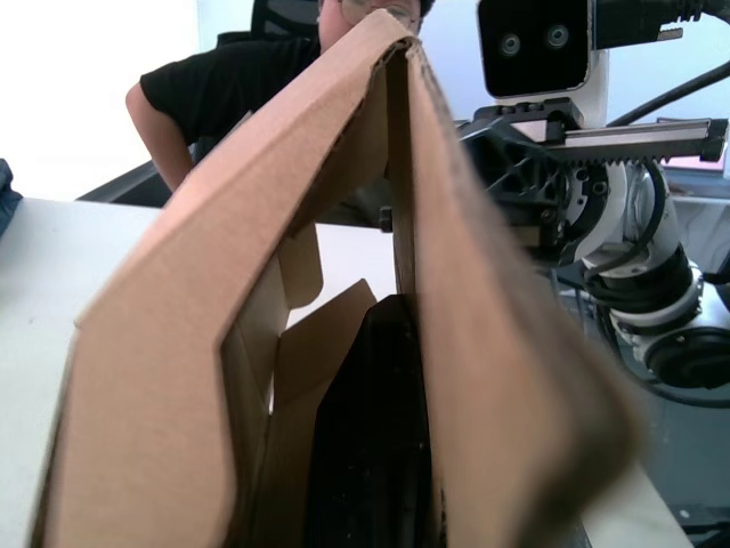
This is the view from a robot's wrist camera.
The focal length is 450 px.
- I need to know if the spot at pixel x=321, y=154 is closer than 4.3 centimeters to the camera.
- Nope
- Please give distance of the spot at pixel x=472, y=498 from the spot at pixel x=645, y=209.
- Roughly 26.5 centimeters.
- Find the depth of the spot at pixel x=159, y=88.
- Estimated at 91.4 centimeters.
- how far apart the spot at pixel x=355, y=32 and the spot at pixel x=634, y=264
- Estimated: 28.2 centimeters.
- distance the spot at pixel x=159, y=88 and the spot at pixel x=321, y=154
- About 102.3 centimeters apart.
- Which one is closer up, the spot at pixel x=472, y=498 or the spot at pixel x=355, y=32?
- The spot at pixel x=472, y=498 is in front.
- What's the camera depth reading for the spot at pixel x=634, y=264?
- Roughly 29.0 centimeters from the viewpoint.
